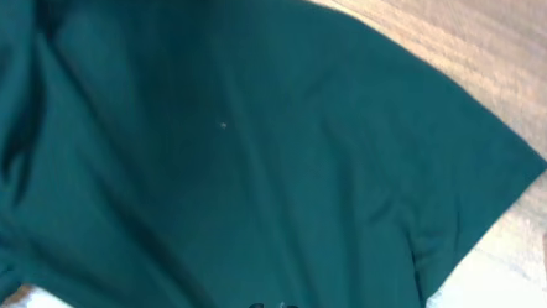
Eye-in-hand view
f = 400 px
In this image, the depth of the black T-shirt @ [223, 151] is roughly 38.7 cm.
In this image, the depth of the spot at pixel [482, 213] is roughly 37.8 cm.
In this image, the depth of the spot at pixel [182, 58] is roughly 40.5 cm.
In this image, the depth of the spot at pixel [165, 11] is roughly 41.3 cm.
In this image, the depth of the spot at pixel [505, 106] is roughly 40.8 cm.
